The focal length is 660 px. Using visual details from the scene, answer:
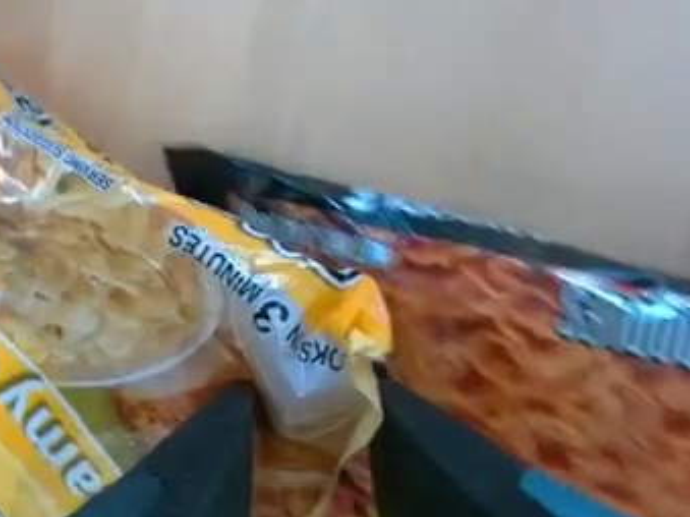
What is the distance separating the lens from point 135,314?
0.327ft

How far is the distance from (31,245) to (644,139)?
11.9cm

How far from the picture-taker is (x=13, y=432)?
0.321 feet

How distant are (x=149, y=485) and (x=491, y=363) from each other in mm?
73

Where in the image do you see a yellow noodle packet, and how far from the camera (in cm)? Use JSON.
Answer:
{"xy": [29, 324], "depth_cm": 10.0}

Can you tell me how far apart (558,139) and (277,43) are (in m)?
0.06

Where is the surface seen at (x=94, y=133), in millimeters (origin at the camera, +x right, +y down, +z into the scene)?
(-60, -30, 153)

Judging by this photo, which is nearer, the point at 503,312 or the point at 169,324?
the point at 169,324

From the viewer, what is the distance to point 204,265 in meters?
0.10

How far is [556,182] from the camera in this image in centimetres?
14.5

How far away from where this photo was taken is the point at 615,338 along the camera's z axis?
120 mm

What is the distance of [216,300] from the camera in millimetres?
97

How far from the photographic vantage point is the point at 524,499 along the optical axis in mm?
69

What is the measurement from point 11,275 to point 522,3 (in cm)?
11.2

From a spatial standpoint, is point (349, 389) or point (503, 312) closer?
point (349, 389)

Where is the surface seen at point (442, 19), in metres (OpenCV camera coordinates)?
(0.019, -0.049, 0.143)

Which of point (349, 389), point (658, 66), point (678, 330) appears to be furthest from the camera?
point (658, 66)

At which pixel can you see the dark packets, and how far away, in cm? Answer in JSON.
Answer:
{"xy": [648, 375], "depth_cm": 12.0}

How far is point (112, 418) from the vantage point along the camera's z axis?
10.0cm
